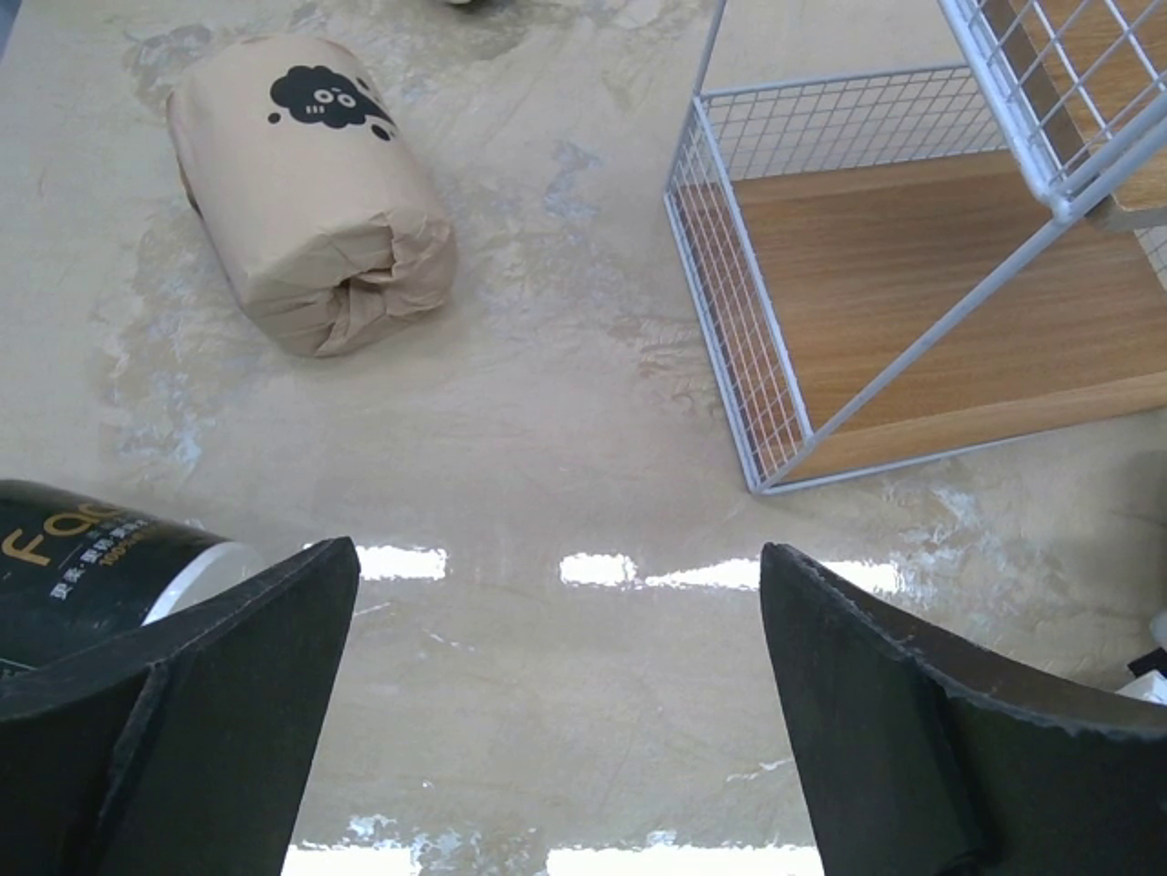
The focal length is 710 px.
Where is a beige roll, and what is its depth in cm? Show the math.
Location: (330, 229)
Edge pixels: (211, 239), (402, 143)
Apparent span = sqrt((402 - 211)**2 + (239 - 143)**2) = 214 px
Physical span ~ 9.8 cm
Distance from the camera = focal length * physical span / apparent span = 710 * 9.8 / 214 = 32.5 cm
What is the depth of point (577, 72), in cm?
46.6
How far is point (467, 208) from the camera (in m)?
0.425
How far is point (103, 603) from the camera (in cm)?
24.6
